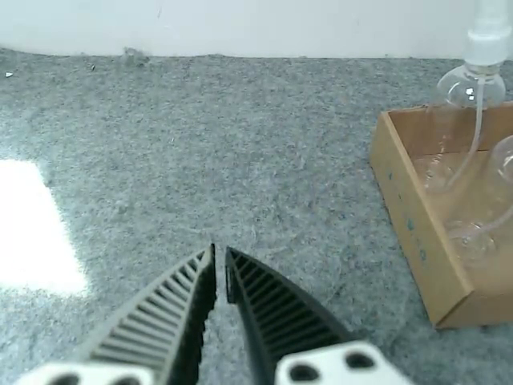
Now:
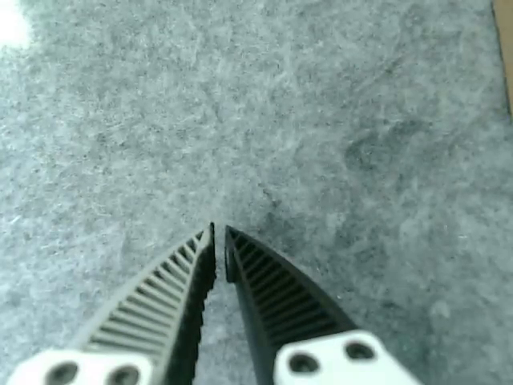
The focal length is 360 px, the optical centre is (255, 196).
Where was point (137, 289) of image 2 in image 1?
on the gripper
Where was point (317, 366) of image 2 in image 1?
on the gripper
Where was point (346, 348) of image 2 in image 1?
on the gripper
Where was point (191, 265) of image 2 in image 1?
on the gripper
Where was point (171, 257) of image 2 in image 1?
on the gripper
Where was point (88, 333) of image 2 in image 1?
on the gripper
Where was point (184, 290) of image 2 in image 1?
on the gripper
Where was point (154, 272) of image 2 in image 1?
on the gripper
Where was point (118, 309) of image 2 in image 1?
on the gripper
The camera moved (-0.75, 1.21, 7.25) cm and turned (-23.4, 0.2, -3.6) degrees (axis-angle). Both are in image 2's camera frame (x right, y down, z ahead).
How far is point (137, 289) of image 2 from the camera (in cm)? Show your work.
Same point in image 1: it moves with the camera, so can't triangulate
Estimated depth ≈ 10.1 cm
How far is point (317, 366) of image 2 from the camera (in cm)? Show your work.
Same point in image 1: it moves with the camera, so can't triangulate
Estimated depth ≈ 7.4 cm
